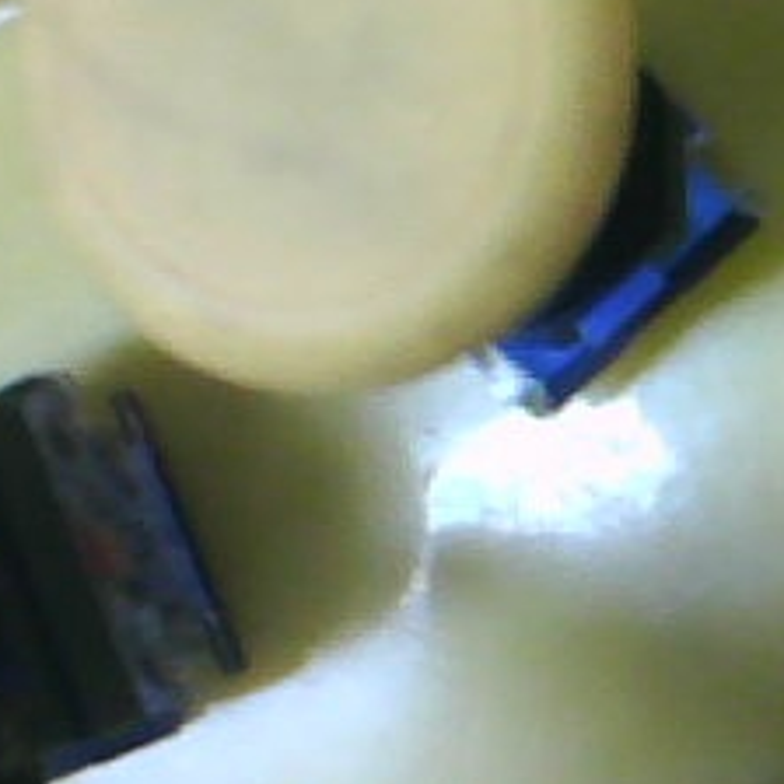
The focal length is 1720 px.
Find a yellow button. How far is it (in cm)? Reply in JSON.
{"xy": [334, 15], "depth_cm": 10.2}
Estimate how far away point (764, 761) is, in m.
0.17
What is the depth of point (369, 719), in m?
0.18
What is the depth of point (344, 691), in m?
0.18
